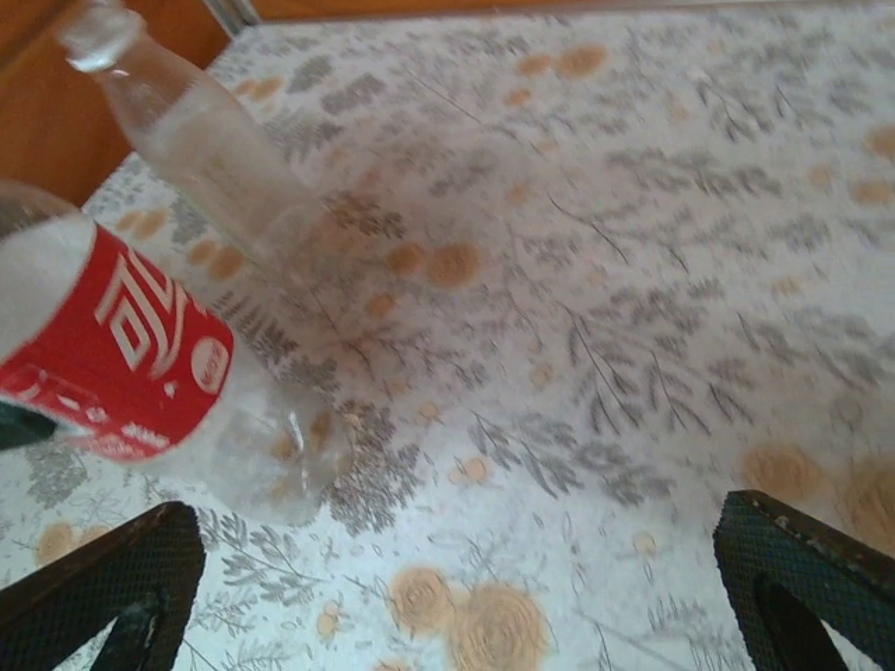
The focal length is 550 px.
Along the gripper's pointing direction, the white bottle cap at (104, 31) lies ahead of the fingertips by 231 mm.
To point straight at the white bottle cap at (104, 31), the robot's hand shifts in its camera picture up.
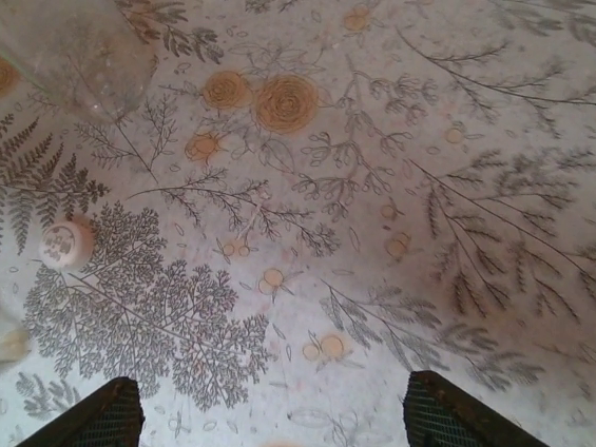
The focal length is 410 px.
Along the gripper's pointing direction, the white bottle cap at (65, 248) lies ahead of the fingertips by 142 mm.
